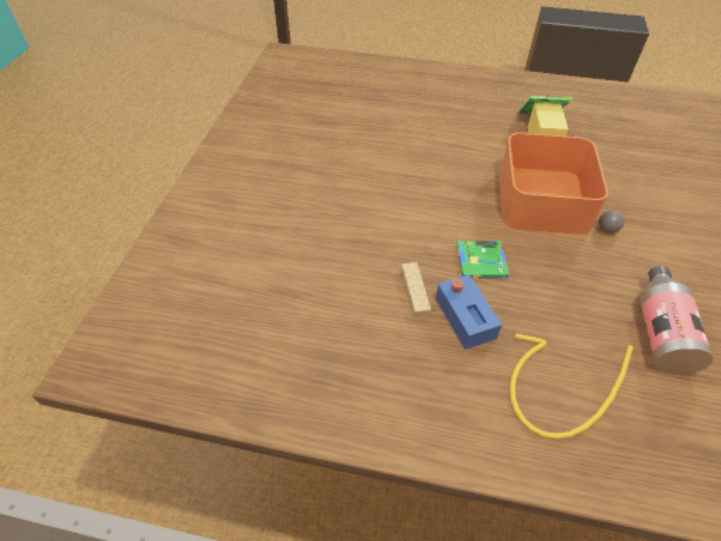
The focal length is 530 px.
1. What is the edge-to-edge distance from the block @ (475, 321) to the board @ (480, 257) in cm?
2 centimeters
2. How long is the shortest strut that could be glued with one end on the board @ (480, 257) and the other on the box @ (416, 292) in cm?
7 centimeters
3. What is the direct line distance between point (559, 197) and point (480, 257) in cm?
16 centimeters
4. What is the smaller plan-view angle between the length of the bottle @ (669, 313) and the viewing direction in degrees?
8 deg
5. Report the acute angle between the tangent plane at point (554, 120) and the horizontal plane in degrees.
0 deg
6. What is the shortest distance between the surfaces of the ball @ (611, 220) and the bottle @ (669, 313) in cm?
10 centimeters
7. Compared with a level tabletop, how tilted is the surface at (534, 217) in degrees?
90 deg
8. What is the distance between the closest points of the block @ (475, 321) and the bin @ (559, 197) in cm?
17 centimeters
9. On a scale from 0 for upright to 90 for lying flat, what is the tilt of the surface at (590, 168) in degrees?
0 deg
